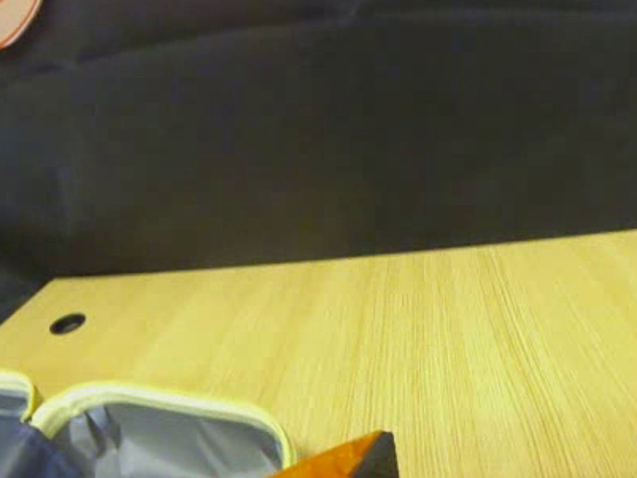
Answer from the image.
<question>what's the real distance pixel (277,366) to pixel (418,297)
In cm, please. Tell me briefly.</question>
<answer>The Euclidean distance from pixel (277,366) to pixel (418,297) measures 16.4 cm.</answer>
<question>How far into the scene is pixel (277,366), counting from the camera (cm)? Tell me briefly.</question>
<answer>The image puts pixel (277,366) at a depth of 45.7 cm.</answer>
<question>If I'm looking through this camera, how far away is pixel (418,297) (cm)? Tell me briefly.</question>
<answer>In camera coordinates, pixel (418,297) has a depth of 50.6 cm.</answer>
